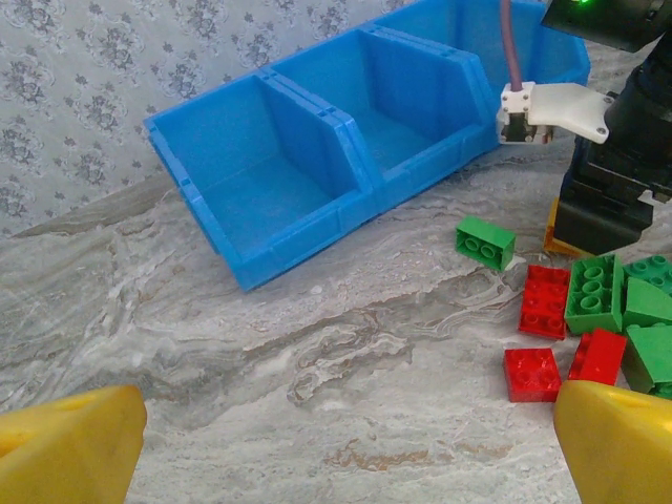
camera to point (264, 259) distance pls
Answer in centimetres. 36.8
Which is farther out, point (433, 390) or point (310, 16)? point (310, 16)
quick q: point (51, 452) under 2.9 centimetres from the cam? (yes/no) No
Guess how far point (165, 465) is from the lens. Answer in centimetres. 30.6
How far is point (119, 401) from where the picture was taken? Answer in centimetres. 8.5
